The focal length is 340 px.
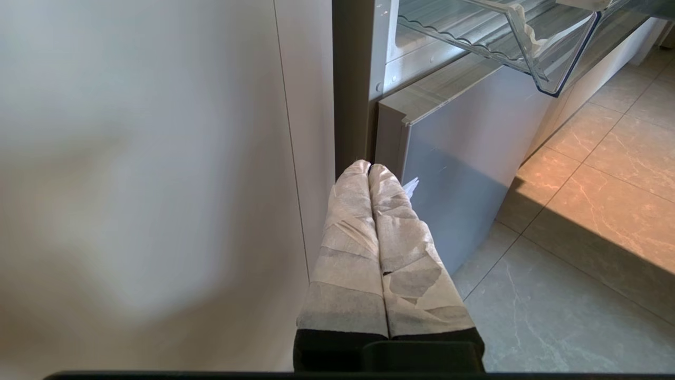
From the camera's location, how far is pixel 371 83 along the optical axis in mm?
401

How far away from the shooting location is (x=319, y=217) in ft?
1.681

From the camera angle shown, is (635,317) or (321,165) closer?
(321,165)

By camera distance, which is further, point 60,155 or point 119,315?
point 119,315

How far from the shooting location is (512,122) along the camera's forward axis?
2.209 feet

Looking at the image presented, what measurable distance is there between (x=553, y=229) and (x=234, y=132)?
4.303 ft

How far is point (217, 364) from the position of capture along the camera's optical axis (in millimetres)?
521

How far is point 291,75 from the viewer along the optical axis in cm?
33.2

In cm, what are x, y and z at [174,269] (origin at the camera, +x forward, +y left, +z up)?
(35.8, 16.4, -8.0)

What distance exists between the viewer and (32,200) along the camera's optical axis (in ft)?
0.768

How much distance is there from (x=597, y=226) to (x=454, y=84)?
1183 millimetres

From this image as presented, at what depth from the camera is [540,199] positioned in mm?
1359

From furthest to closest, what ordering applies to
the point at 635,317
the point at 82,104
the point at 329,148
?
1. the point at 635,317
2. the point at 329,148
3. the point at 82,104

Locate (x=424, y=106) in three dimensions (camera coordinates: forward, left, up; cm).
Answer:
(40.7, -10.8, 10.2)

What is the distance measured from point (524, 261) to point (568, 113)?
0.809 metres

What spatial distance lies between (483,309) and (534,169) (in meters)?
0.751

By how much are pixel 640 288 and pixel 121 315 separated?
1.418 m

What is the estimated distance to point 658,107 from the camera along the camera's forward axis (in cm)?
178.0

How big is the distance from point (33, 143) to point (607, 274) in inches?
57.16

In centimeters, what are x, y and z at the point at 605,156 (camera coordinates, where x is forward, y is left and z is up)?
(152.8, -122.2, 16.1)

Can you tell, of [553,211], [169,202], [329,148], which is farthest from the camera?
[553,211]

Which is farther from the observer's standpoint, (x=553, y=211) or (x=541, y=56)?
(x=553, y=211)

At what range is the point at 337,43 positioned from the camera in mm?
387
